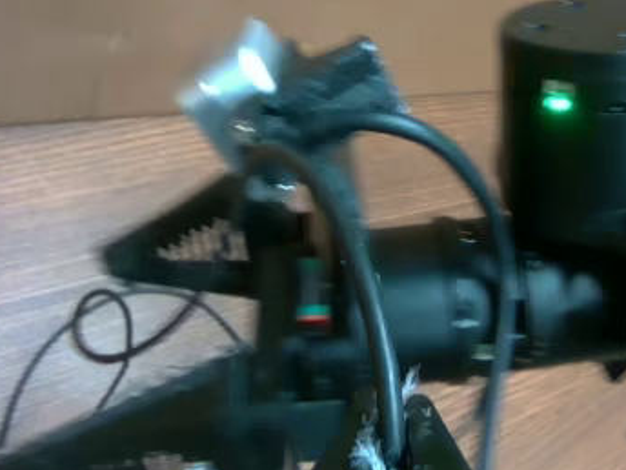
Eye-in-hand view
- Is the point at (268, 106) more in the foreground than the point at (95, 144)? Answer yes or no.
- yes
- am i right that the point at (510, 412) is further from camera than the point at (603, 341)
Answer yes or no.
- yes
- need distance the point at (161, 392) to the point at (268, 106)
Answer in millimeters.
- 78 millimeters
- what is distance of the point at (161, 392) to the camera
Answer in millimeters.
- 159 millimeters
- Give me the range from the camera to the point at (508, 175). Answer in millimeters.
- 172 millimeters
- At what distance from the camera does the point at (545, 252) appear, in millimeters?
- 178 millimeters
